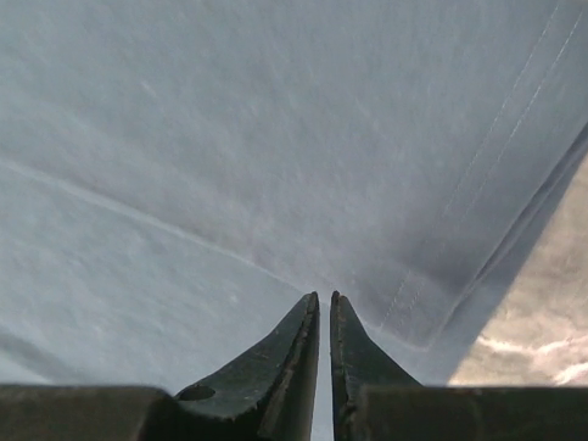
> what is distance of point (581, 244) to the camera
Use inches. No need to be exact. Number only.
6
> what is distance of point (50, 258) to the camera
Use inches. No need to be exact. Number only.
9
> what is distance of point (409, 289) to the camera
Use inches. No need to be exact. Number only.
7
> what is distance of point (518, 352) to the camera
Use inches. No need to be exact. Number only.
7
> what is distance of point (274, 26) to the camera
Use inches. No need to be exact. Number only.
6
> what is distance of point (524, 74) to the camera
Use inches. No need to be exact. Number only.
5
